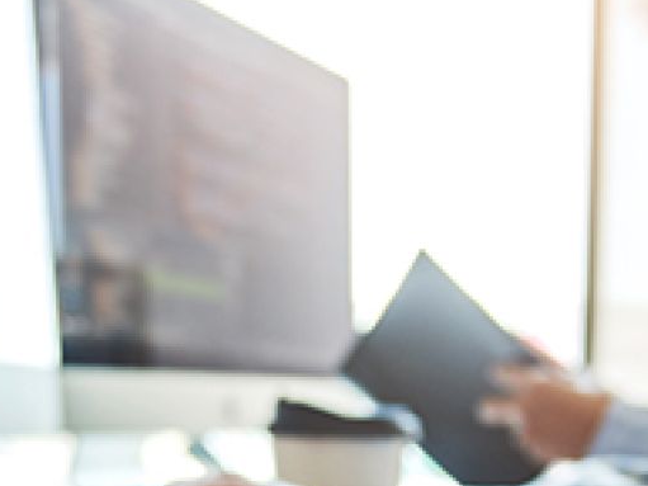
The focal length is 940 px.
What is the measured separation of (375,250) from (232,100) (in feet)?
0.69

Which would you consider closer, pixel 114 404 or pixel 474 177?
pixel 114 404

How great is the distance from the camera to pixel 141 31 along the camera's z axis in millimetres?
746

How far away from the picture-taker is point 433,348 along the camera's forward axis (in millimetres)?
707

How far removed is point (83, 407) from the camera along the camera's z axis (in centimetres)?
83

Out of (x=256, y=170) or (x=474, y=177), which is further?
(x=474, y=177)

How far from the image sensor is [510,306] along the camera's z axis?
1.17 meters

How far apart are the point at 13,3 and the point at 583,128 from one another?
140cm

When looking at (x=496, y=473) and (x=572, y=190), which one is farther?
(x=572, y=190)

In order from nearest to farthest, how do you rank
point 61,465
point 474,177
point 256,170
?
point 61,465 → point 256,170 → point 474,177

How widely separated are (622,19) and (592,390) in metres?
1.12

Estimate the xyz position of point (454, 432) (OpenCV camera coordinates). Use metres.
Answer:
(0.10, 0.14, 0.73)

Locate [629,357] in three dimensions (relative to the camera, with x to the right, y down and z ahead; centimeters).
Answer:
(62, 23, 195)

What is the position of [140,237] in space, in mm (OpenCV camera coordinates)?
(-147, -4, 749)

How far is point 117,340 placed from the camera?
0.74m

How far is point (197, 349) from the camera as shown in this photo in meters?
0.81

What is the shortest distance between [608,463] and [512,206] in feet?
2.07

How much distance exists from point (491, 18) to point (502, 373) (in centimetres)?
57

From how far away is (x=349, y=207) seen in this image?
3.22ft

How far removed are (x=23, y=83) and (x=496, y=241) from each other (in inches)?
23.7

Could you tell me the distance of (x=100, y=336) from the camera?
2.40 feet

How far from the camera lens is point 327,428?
0.65 metres

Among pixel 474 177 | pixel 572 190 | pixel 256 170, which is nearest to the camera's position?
pixel 256 170
